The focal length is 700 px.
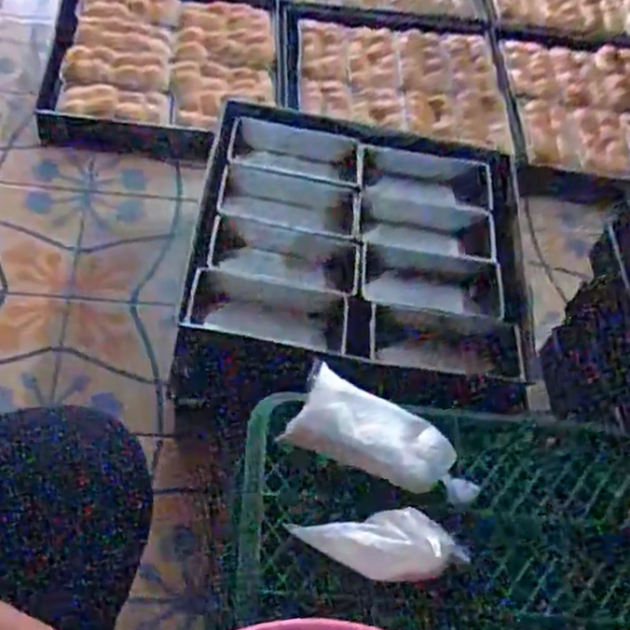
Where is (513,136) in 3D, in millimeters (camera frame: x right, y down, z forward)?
(375, -326, 1503)

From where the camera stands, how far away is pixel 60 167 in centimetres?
130.2

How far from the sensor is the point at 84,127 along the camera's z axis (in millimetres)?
1336

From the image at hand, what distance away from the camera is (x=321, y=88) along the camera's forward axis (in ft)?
4.901

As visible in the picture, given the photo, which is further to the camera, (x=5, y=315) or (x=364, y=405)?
(x=5, y=315)

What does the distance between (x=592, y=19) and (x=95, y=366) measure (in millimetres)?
1391

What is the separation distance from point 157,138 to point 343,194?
43.7cm

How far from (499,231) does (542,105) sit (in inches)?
23.19

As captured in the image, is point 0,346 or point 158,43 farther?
point 158,43

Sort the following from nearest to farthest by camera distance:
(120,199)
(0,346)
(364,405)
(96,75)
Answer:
(364,405) < (0,346) < (120,199) < (96,75)

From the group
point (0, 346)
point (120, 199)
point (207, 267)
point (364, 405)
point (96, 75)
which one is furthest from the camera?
point (96, 75)

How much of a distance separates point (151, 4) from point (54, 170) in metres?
0.452

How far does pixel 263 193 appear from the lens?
3.564 feet

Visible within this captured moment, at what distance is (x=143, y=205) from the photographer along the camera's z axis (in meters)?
1.274

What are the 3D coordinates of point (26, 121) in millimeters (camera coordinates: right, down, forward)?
(-544, -346, 1352)

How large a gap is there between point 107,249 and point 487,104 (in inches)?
30.43

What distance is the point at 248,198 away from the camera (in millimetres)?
1081

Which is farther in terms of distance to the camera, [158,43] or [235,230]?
[158,43]

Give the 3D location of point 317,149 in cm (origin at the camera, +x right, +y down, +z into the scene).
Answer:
(-0.4, -23.7, 113.8)

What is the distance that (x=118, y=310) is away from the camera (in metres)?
1.134

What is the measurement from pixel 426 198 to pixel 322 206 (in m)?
0.155

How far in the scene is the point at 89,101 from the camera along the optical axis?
1.348 m

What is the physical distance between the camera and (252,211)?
1064 millimetres
